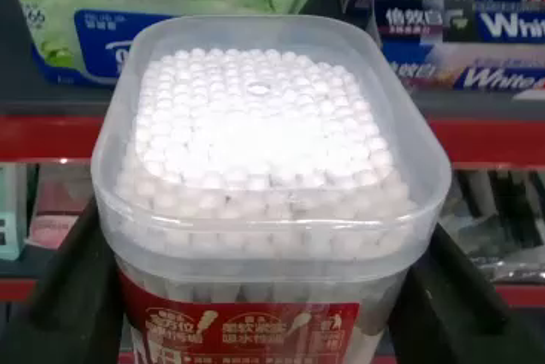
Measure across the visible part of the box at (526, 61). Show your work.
True size ~ 6.7 cm
Edge pixels: (525, 99), (528, 4)
Size in the image = sqrt((528 - 525)**2 + (99 - 4)**2) = 95 px
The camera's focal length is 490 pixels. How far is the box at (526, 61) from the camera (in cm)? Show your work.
Distance = focal length * true size / size in the image = 490 * 6.7 / 95 = 34.6 cm
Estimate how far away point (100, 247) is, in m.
0.10
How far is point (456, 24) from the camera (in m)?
0.32
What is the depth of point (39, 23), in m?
0.31
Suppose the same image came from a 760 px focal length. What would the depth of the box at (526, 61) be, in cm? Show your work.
Distance = focal length * true size / size in the image = 760 * 6.7 / 95 = 53.6 cm
